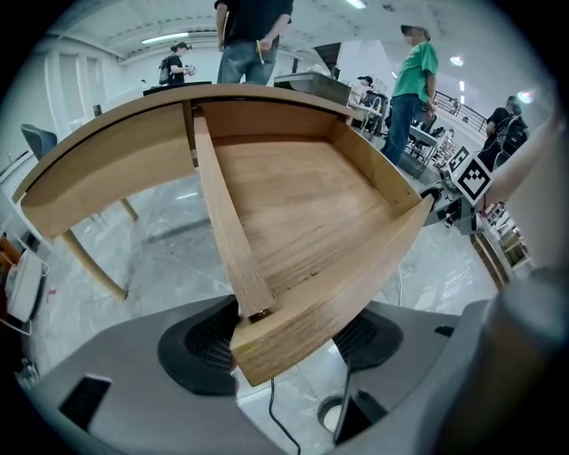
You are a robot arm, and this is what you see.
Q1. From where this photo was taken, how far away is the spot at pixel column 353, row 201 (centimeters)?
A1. 17.2

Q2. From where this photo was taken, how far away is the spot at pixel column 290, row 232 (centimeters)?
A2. 13.7

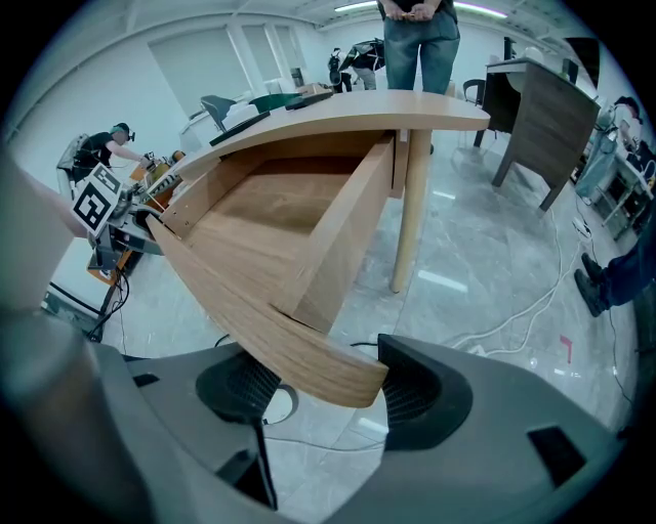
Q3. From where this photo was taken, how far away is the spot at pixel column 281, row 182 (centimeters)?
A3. 20.6

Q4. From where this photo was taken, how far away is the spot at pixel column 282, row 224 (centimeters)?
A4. 15.8

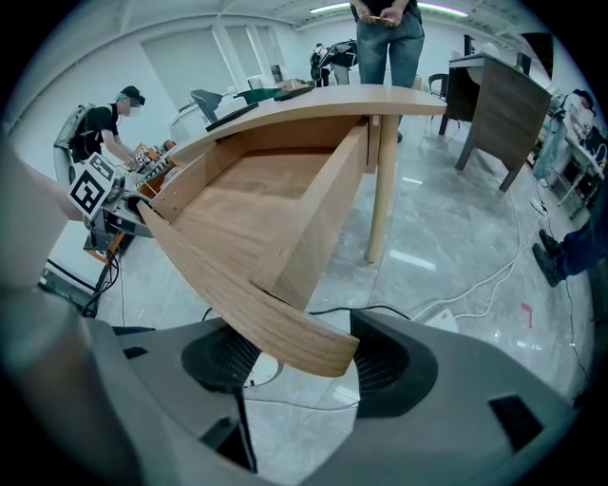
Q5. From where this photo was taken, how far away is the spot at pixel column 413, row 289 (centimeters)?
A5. 38.4

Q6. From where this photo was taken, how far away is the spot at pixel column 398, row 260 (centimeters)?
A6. 44.4

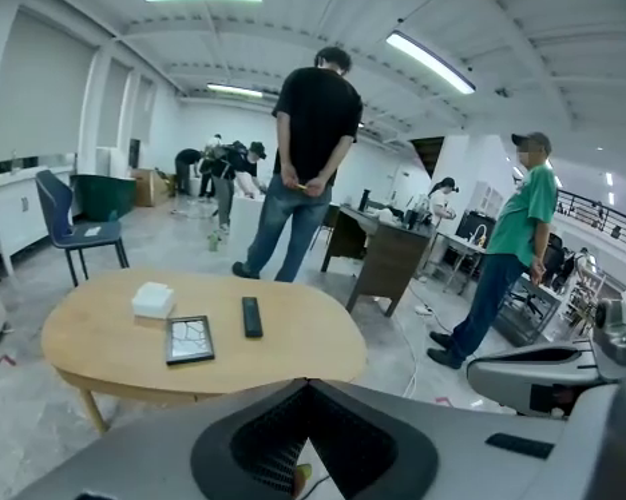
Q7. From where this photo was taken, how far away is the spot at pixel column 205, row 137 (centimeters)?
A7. 457.5

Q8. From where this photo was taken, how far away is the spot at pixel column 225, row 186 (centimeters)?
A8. 251.1

